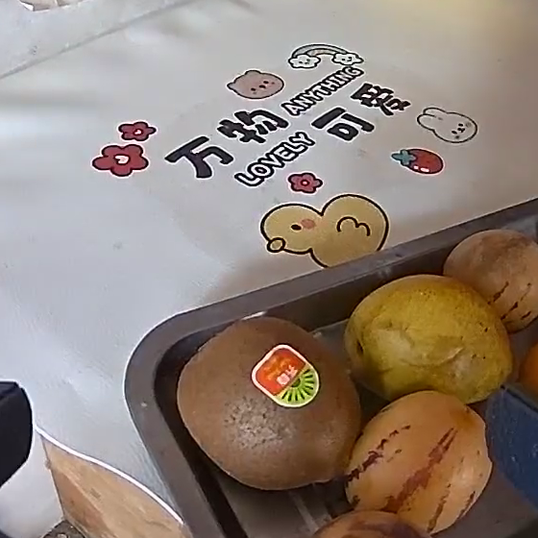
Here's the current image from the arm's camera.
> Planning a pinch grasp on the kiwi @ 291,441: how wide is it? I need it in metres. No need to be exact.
0.06m
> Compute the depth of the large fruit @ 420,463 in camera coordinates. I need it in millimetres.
221mm
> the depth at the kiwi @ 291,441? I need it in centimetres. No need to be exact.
23cm
